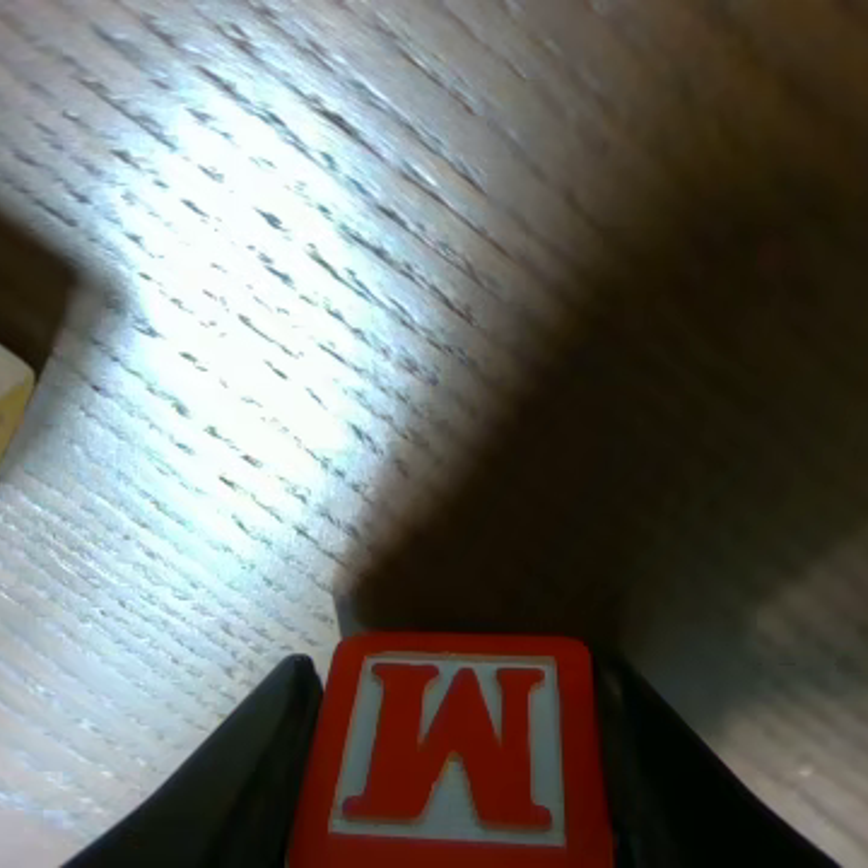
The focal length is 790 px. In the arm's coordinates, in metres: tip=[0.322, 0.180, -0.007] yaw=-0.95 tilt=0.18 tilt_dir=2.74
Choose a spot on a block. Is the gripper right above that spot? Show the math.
Block: at (456, 763)
Going straight down, the gripper lands at: (449, 671)
Gap right in the image ≈ 0.004 m
Gap up in the image ≈ 0.012 m (measured parallel to the ground, though from here the point appears below the landing spot)
Image right, in the arm's axes = (cos(yaw), sin(yaw)) = (cos(-0.95), sin(-0.95)) = (0.582, -0.813)
Image up, in the arm's axes = (-sin(yaw), cos(yaw)) = (0.813, 0.582)
Move = gap right × image right + gap up × image up = 0.004 × (0.582, -0.813) + 0.012 × (0.813, 0.582) = (0.012, 0.004) m
New position = tip + move = (0.322, 0.180) + (0.012, 0.004) = (0.334, 0.184) m
Distance to move = √(0.012² + 0.004²) = 0.013 m
Lined up (within 0.02 m)? 0.013 < 0.02, so yes
